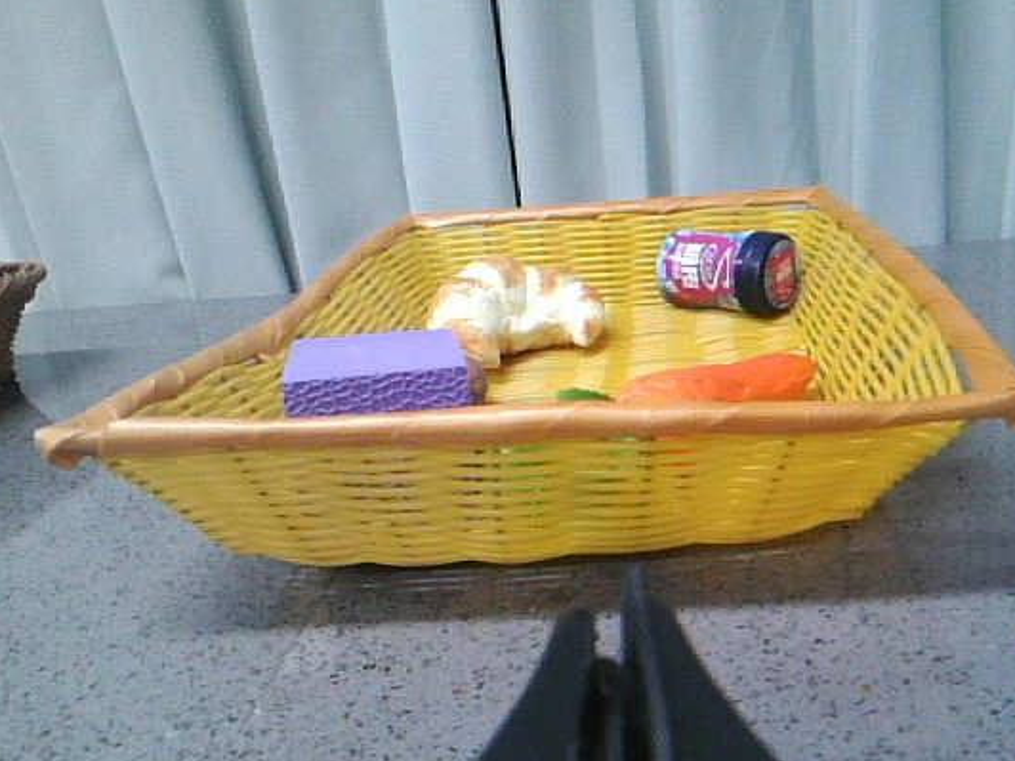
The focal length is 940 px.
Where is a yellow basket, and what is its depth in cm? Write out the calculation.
Position in the image: (525, 477)
Opposite edges: (71, 418), (998, 348)
Size in pixels = √((998 − 71)² + (418 − 348)²) = 930 px
True size ≈ 28.7 cm
Depth = focal length × true size ÷ size in pixels = 940 × 28.7 ÷ 930 = 29.0 cm
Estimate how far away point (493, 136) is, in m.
0.727
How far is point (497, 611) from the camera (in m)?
0.309
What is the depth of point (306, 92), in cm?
72.5
